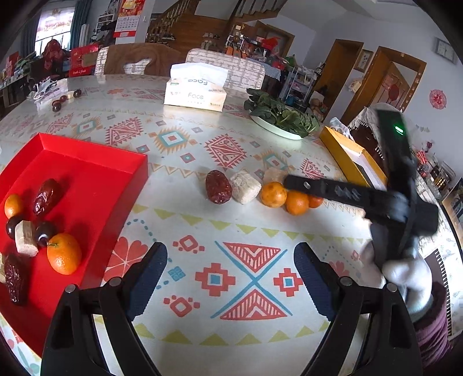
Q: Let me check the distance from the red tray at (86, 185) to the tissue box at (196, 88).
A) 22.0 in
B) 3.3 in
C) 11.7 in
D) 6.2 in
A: C
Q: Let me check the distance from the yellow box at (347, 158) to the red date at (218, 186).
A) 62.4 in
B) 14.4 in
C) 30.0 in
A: B
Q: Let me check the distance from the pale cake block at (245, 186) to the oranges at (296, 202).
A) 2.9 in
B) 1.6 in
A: A
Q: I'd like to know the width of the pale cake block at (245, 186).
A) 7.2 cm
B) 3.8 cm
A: B
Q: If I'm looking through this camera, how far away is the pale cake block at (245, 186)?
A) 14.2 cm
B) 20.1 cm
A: B
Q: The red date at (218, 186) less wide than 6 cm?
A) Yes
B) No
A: A
